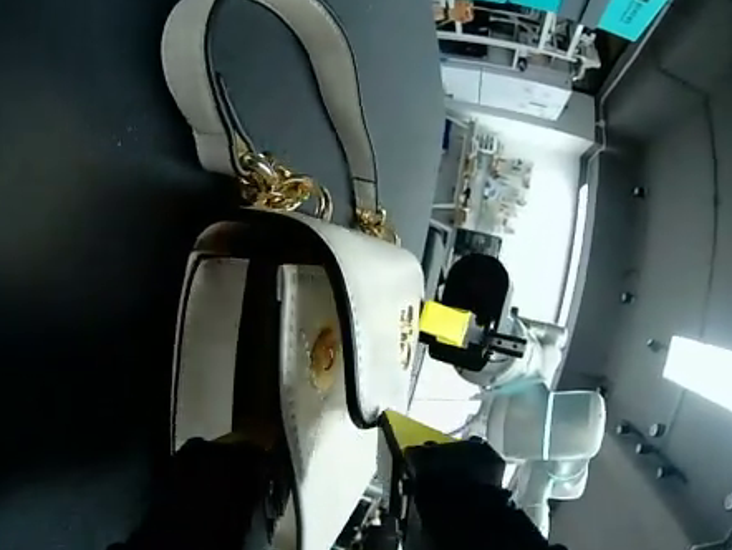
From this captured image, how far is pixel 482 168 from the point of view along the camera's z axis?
498.2 centimetres

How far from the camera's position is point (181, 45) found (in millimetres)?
66

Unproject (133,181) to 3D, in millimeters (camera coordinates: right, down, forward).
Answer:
(-59, -25, 73)

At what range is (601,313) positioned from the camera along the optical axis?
4.419m

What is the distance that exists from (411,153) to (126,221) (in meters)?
0.398

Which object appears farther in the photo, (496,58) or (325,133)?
(496,58)

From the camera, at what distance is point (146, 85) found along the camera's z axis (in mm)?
67

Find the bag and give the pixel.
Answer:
(303, 323)

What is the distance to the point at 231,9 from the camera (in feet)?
0.275

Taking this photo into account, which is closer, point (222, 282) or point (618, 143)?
point (222, 282)

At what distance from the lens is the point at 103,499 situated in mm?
70

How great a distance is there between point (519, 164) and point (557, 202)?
2.772 ft

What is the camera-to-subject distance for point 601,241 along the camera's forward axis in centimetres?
437.2

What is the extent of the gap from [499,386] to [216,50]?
450mm

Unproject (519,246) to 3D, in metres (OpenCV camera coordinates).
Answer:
(2.358, -0.456, 5.024)

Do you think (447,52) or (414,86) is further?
(447,52)

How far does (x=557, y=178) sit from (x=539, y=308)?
81.80 inches

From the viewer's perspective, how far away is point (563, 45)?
270.9cm
